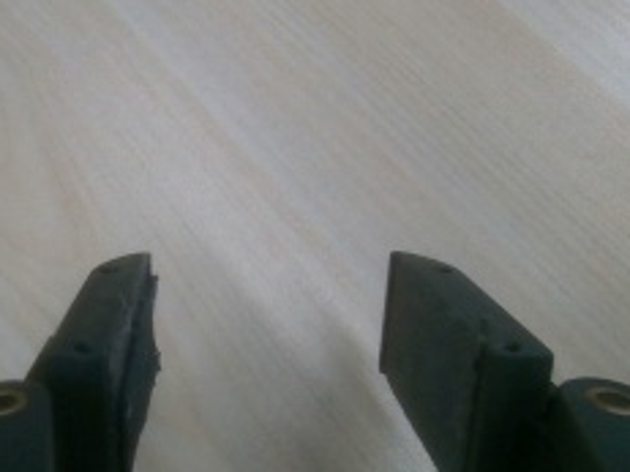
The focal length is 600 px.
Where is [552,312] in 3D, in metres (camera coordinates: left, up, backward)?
(-0.049, -0.016, -0.135)

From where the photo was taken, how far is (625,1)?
0.176 meters

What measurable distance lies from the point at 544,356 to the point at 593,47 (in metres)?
0.121

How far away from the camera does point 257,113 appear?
0.146 metres

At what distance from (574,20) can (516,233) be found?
0.066m

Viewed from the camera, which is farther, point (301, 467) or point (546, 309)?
point (546, 309)

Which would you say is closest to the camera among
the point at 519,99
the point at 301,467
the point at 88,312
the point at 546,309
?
the point at 88,312

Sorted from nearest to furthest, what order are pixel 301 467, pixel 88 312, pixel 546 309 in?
pixel 88 312, pixel 301 467, pixel 546 309

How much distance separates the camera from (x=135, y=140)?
13.8 cm

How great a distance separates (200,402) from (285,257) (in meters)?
0.036

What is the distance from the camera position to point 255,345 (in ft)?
0.403

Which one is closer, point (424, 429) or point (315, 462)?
point (424, 429)

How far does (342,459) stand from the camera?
11.6 cm

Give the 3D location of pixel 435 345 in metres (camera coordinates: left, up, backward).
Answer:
(-0.016, -0.015, -0.085)

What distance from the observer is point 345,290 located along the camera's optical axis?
13.1 centimetres

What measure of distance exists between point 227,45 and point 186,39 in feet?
0.035

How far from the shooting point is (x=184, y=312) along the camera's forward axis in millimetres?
123

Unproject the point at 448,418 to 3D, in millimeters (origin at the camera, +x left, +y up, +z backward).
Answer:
(-17, -24, -80)

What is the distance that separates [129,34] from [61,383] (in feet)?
0.370

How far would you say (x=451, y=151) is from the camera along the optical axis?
0.149 meters

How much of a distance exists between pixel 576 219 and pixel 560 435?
8.6cm

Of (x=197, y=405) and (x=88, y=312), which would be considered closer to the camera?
(x=88, y=312)

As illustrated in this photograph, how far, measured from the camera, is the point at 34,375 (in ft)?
0.214
